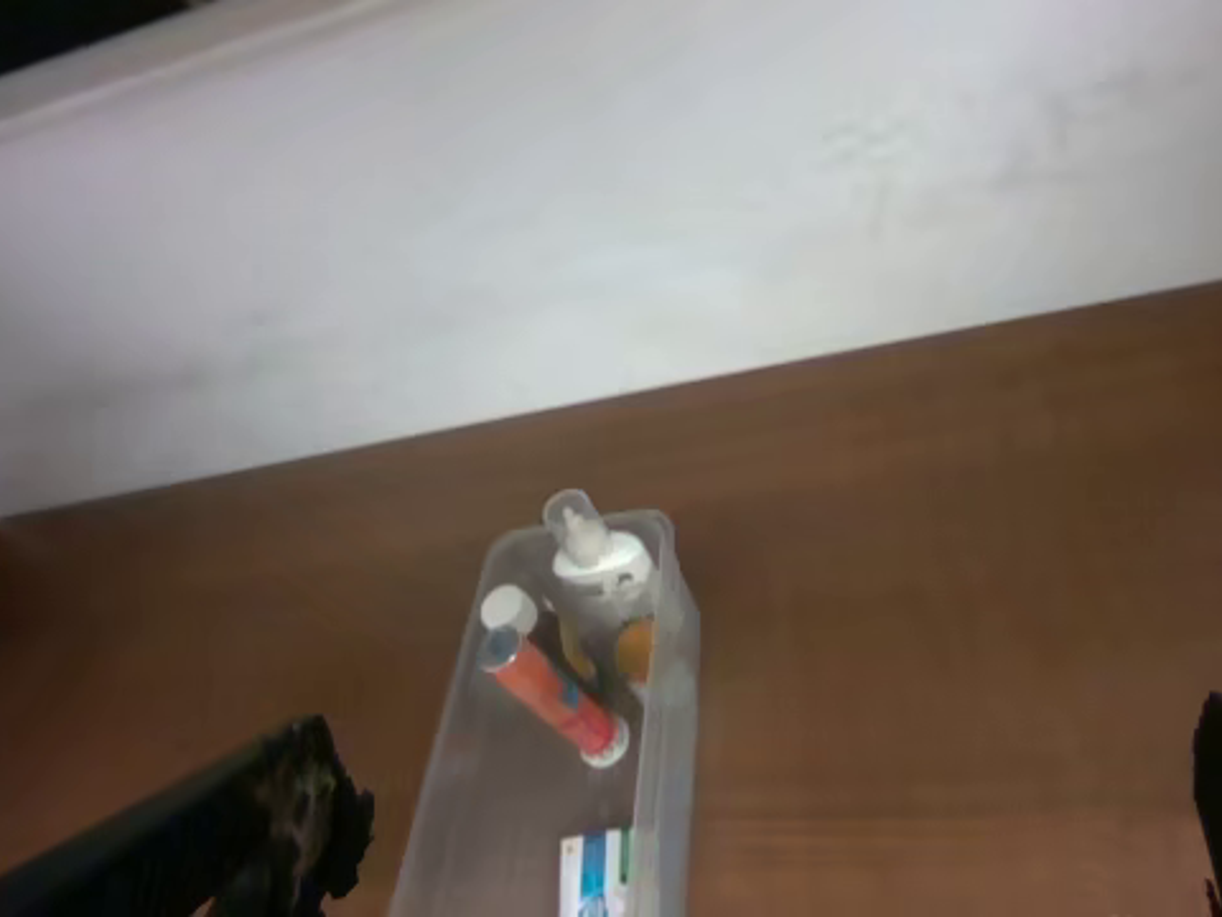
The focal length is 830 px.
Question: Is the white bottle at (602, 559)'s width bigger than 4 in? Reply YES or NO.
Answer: NO

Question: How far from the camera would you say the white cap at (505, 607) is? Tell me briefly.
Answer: From the lens, the white cap at (505, 607) is about 20 in away.

